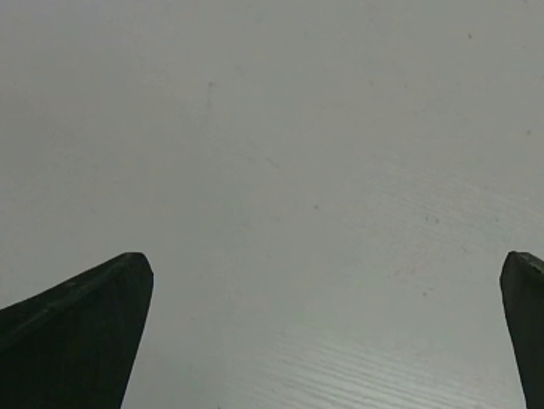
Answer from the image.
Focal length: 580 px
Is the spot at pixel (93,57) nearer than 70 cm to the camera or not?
yes
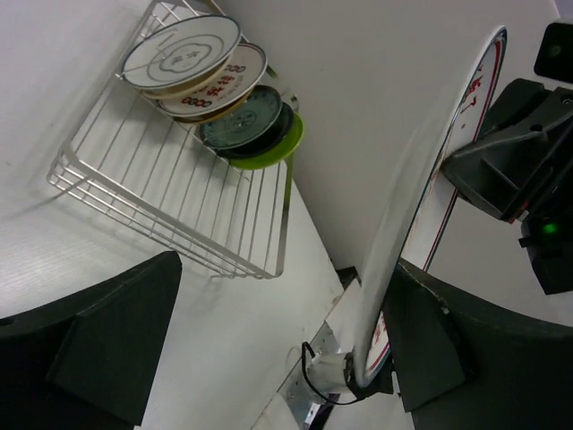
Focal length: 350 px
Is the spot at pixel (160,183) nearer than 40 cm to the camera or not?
no
